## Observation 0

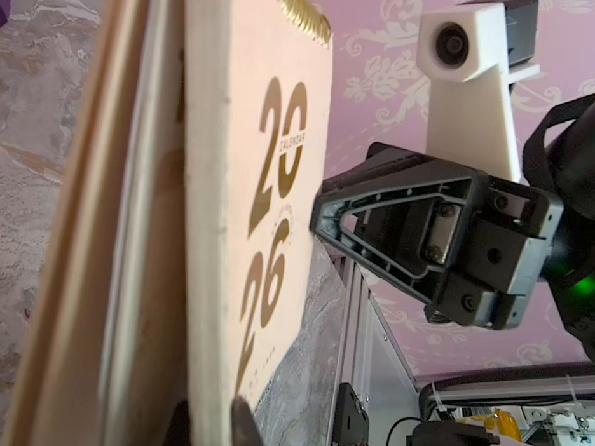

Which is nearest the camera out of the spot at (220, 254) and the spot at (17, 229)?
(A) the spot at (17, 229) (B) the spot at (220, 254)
(B) the spot at (220, 254)
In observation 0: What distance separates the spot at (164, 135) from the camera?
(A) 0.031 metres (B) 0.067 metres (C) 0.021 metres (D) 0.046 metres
(B) 0.067 metres
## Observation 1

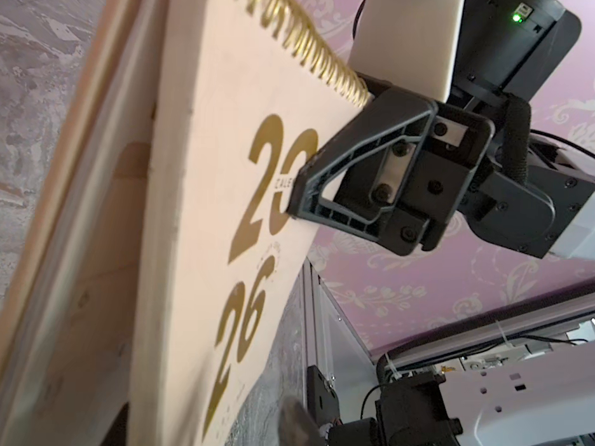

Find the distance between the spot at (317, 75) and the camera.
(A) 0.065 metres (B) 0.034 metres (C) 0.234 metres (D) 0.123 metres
(D) 0.123 metres
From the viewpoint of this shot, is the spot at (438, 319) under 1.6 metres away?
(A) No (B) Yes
(B) Yes
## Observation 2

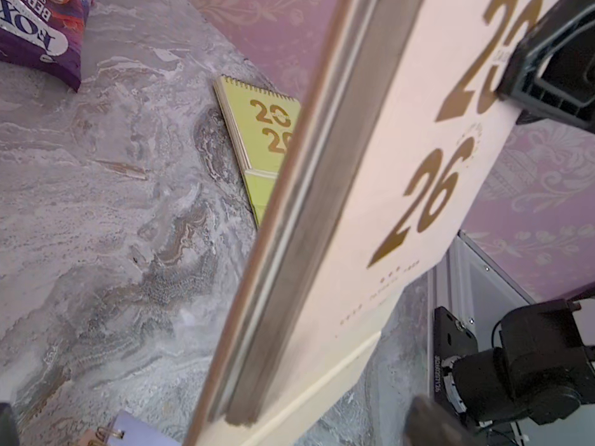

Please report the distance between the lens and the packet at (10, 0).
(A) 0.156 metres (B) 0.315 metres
(B) 0.315 metres
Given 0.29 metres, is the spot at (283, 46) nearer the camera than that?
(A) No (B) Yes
(A) No
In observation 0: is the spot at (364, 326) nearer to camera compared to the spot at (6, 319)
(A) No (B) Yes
(A) No
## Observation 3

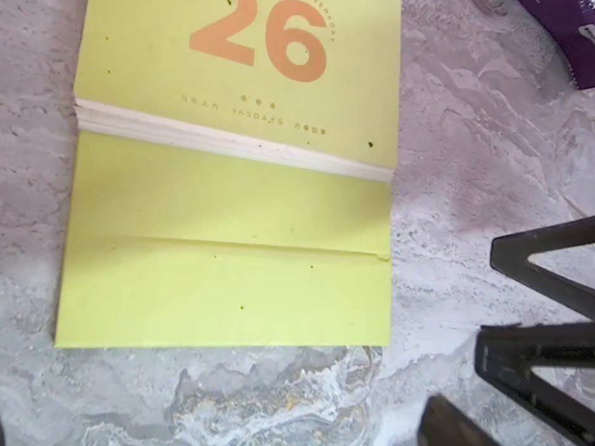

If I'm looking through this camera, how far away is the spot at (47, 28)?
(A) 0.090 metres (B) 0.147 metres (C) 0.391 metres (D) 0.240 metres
(B) 0.147 metres
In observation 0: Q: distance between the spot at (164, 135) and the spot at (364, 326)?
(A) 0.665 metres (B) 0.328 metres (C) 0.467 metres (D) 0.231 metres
(A) 0.665 metres
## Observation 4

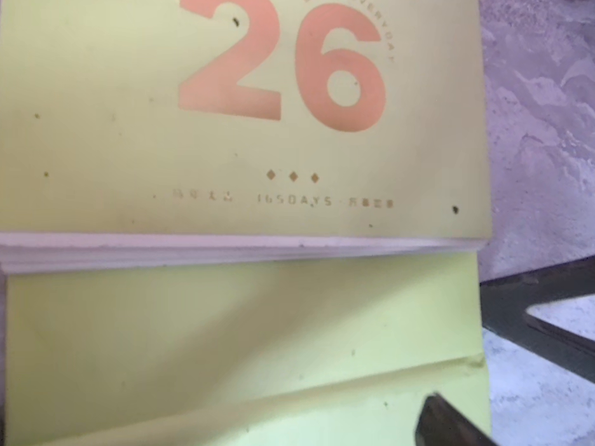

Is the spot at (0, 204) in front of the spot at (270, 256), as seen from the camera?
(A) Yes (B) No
(A) Yes
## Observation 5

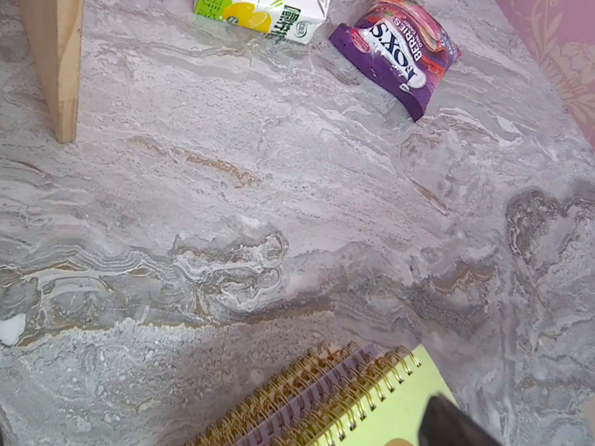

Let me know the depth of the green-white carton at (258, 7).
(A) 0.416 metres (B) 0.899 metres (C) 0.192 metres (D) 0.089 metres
(A) 0.416 metres
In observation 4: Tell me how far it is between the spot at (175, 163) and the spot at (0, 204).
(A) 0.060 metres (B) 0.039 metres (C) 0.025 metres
(B) 0.039 metres
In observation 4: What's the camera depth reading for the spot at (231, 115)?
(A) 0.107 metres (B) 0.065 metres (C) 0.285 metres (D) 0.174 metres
(A) 0.107 metres
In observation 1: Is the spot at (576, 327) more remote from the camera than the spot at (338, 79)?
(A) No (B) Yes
(B) Yes
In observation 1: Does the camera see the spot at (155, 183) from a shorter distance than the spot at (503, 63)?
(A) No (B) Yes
(B) Yes
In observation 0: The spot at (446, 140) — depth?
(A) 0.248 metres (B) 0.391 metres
(A) 0.248 metres
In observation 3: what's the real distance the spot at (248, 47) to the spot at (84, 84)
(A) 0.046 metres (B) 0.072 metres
(B) 0.072 metres
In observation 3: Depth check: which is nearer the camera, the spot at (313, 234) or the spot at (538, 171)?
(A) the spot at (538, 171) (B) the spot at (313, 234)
(B) the spot at (313, 234)
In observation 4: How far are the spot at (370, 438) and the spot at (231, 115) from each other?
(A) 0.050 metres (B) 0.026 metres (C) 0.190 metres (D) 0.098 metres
(D) 0.098 metres
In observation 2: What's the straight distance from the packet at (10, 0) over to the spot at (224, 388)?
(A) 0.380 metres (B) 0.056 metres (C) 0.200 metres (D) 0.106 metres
(A) 0.380 metres
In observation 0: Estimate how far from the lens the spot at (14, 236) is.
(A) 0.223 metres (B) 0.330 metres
(A) 0.223 metres
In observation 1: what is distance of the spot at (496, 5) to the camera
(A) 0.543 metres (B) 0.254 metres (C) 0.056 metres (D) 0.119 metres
(B) 0.254 metres
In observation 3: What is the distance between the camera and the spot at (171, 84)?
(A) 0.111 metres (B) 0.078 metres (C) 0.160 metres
(C) 0.160 metres
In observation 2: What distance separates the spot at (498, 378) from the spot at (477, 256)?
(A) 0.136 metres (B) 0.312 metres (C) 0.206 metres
(B) 0.312 metres
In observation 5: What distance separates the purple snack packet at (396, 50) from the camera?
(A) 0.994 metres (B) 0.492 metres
(B) 0.492 metres
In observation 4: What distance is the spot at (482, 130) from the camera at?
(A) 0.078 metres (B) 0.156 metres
(B) 0.156 metres
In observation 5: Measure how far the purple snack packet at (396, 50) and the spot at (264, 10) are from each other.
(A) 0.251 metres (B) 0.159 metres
(B) 0.159 metres
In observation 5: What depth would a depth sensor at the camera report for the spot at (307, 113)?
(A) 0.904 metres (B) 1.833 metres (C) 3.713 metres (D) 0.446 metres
(D) 0.446 metres
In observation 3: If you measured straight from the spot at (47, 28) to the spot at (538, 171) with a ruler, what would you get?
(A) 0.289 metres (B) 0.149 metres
(A) 0.289 metres
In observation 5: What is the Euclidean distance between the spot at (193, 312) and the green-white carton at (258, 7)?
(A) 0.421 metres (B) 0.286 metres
(B) 0.286 metres
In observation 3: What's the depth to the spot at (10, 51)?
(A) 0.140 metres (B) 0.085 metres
(A) 0.140 metres
